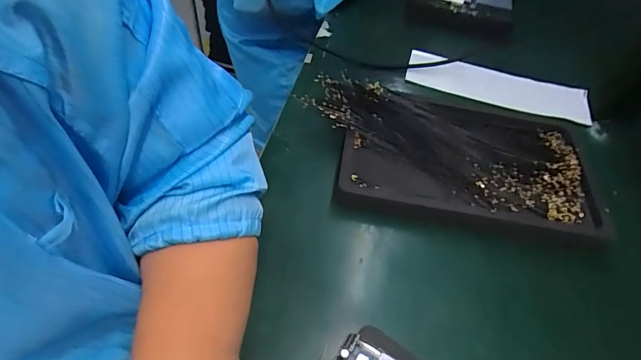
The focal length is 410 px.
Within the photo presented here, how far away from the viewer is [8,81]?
6.23 inches

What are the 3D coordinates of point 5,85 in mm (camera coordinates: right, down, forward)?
(-121, -36, 160)

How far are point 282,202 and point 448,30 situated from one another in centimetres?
39.7

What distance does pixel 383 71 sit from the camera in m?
0.499

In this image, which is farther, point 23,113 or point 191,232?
point 191,232

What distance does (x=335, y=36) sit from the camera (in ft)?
1.953

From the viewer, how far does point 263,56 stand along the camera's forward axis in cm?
82.6

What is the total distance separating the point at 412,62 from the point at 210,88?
36.7 centimetres

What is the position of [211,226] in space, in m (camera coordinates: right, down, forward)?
(-0.063, 0.027, 0.237)

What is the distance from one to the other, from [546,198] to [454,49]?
0.333 metres

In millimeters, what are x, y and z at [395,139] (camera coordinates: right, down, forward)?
(75, -41, 411)

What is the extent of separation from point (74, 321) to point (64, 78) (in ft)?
0.401

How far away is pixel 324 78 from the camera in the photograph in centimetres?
45.5

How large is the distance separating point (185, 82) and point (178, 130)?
27 millimetres

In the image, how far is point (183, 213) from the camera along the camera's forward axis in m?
0.234

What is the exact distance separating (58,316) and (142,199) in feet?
0.233

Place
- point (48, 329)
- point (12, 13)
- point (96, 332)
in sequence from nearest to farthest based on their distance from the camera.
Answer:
point (12, 13) < point (48, 329) < point (96, 332)

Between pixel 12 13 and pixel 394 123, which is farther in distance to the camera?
pixel 394 123

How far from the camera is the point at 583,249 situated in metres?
0.349

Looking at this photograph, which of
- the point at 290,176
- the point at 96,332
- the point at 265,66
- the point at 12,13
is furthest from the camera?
the point at 265,66

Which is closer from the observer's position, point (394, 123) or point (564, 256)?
point (564, 256)

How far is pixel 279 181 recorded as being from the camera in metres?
0.402

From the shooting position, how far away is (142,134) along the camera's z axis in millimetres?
224
